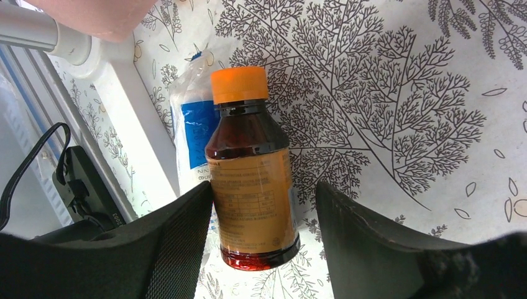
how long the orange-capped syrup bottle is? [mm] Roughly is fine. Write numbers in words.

ninety-nine millimetres

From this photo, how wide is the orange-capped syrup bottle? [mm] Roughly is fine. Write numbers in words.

forty millimetres

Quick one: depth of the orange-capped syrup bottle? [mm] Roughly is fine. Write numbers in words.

one hundred twenty-five millimetres

